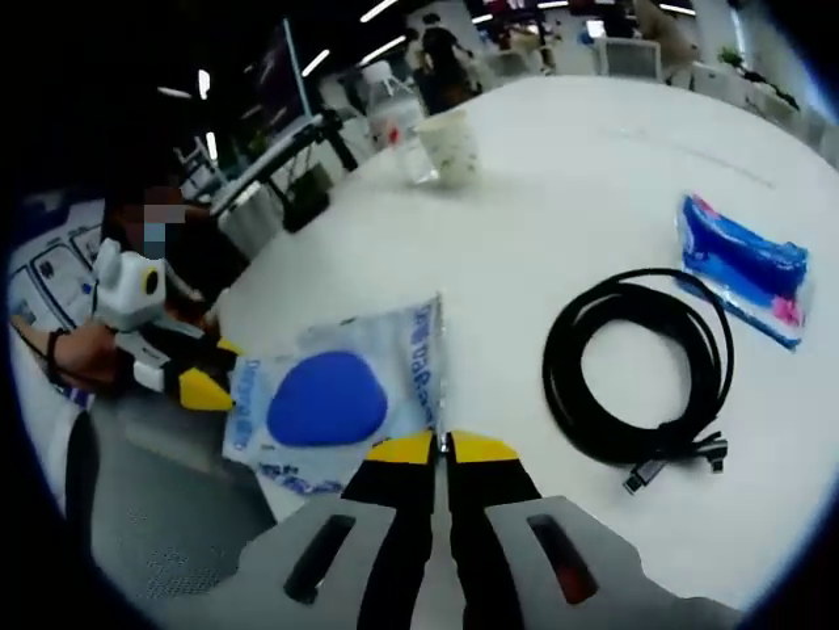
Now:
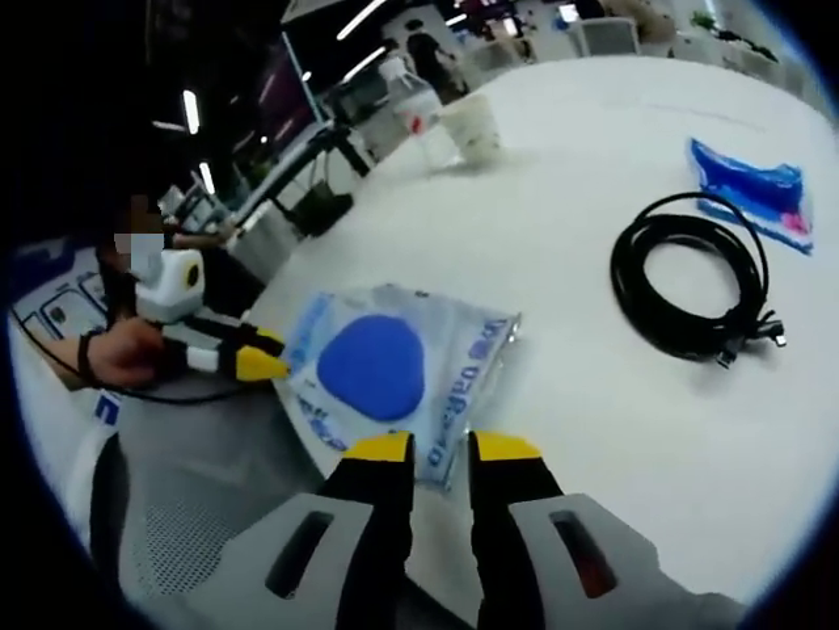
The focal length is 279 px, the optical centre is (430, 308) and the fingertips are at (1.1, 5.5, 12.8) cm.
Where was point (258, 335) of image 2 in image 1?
[218, 347]
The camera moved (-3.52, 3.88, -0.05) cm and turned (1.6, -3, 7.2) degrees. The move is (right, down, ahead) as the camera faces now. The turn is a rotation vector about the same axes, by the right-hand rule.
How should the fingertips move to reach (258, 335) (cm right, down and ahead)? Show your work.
In image 1: (218, 347)
Lens distortion: too large to triangulate
Estimated depth: about 25.1 cm
Right of the camera: about -18.0 cm
Down from the camera: about 2.8 cm
From the fingertips = (right, down, depth) - fingertips = (-18.0, 2.8, 25.1) - (1.1, 5.5, 12.8) = (-19.1, -2.7, 12.3) cm
Would closing now pinch that exact spot? no
